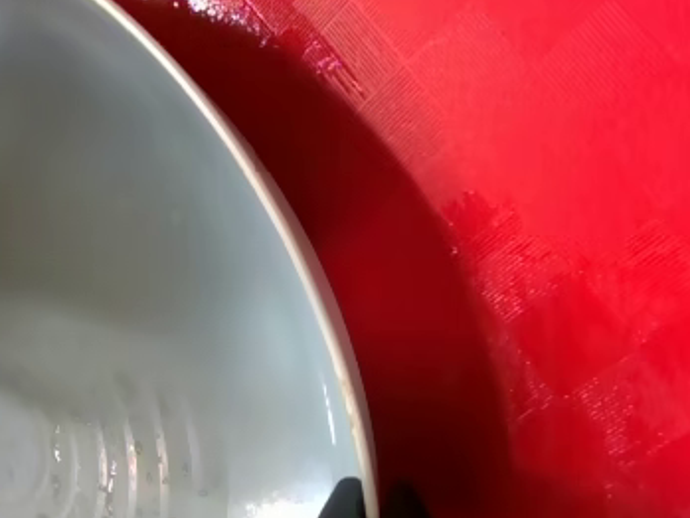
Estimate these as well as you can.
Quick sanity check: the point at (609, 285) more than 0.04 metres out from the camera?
Yep
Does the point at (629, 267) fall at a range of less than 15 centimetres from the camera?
Yep
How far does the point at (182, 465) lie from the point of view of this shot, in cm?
Around 11.0 centimetres
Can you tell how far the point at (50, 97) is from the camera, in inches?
Around 4.4 inches
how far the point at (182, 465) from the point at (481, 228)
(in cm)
Around 6.4 centimetres
